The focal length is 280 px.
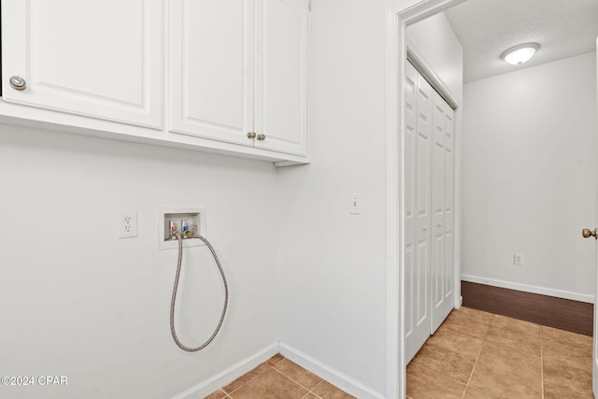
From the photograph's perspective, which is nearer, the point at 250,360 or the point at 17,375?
the point at 17,375

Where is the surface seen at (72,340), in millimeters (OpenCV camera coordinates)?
(-897, 558, 1098)

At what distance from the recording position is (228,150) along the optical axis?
1.33 m

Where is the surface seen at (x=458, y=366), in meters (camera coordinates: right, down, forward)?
(1.02, 1.07, 1.77)

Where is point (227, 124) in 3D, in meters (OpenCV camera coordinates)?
(-0.33, -0.35, 1.29)

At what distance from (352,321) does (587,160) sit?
3.13 metres

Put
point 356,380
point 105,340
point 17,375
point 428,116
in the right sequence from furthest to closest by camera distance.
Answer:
point 428,116 > point 356,380 > point 105,340 > point 17,375

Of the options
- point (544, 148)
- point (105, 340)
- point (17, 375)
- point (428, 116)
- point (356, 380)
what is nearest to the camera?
point (17, 375)

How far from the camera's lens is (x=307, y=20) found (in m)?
1.69

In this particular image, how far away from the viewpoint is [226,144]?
1304 millimetres

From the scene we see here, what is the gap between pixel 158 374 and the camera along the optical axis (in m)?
1.34

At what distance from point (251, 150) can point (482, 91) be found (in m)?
3.43

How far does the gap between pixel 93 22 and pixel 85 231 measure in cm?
76

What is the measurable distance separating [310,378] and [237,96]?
5.35 feet

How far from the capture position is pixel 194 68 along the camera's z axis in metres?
1.17

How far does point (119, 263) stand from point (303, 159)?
106 centimetres

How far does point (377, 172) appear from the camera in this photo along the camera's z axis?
1.42 metres

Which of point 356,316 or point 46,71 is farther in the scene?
point 356,316

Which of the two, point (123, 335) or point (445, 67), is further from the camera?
point (445, 67)

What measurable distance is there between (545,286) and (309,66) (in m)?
3.49

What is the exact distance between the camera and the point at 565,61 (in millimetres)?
2938

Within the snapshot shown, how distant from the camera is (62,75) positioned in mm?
863

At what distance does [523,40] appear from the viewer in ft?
8.71
